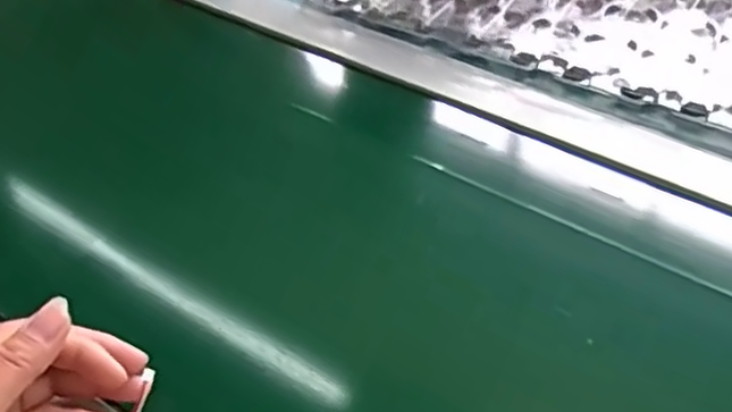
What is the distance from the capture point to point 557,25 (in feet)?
1.90

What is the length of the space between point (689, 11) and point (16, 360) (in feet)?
1.67

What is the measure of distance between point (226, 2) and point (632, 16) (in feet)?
1.07

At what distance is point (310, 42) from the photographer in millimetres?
642

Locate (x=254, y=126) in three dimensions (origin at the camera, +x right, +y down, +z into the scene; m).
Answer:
(-0.233, -0.168, 1.659)

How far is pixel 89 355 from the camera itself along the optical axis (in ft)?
1.14

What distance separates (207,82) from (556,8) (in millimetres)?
1092

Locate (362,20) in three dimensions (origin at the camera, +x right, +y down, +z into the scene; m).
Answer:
(-0.001, -0.145, 0.608)

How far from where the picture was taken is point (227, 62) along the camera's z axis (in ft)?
4.99

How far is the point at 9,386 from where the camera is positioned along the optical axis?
31.4 cm

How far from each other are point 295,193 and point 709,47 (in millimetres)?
1181

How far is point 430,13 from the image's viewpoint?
598 mm

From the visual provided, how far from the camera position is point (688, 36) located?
545 millimetres

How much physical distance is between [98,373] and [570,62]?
1.236 ft

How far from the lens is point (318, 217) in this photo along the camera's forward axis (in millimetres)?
1676

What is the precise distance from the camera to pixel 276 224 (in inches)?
67.14

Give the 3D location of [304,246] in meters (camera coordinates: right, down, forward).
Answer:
(-0.135, 0.095, 1.744)
